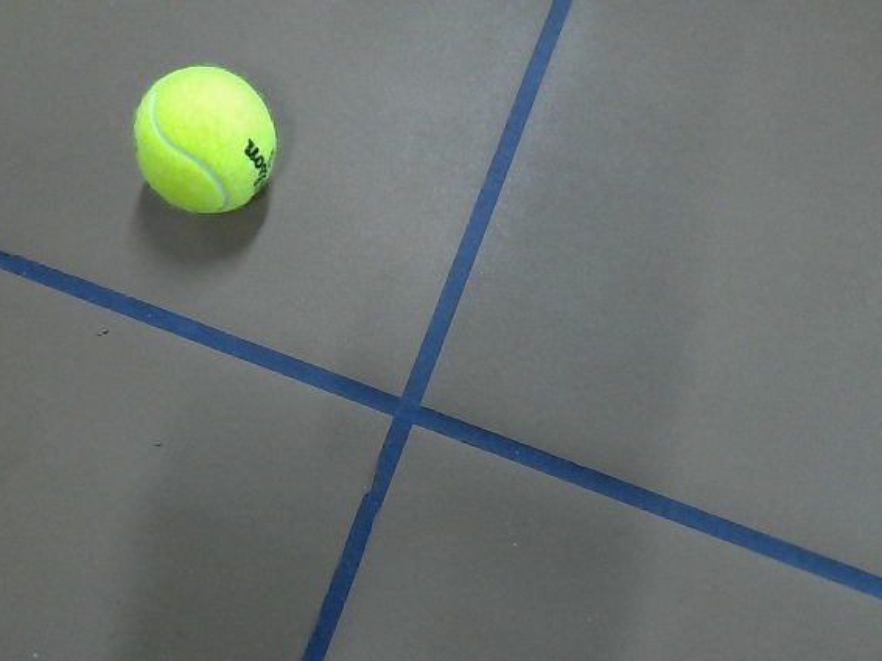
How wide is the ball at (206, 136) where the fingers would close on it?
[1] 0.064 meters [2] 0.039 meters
[1] 0.064 meters
